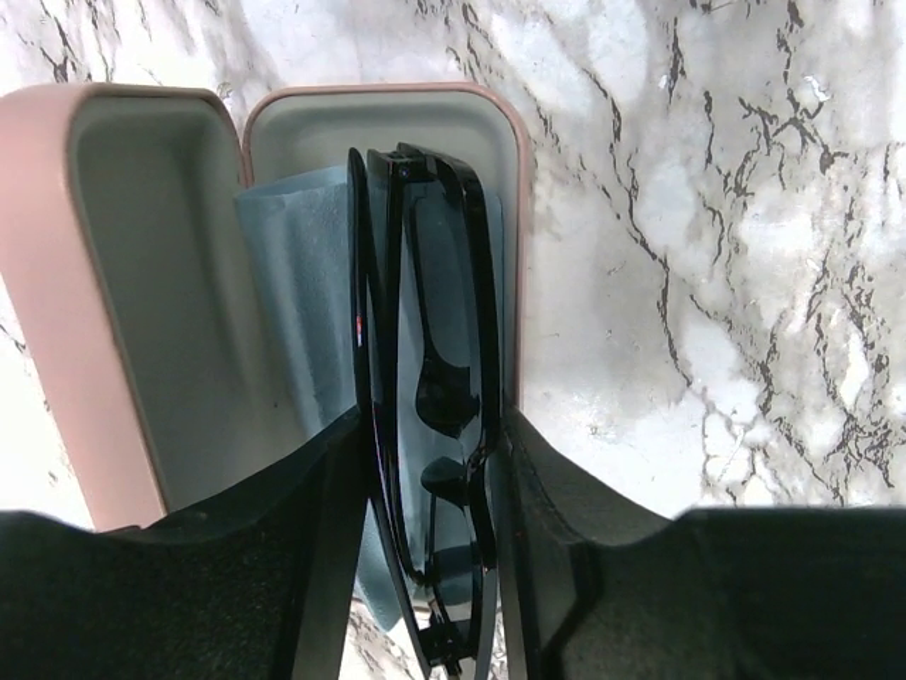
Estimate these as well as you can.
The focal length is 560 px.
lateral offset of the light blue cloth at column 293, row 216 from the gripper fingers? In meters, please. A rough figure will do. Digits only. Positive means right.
-0.03
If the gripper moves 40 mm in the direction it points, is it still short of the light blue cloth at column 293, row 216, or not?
nope
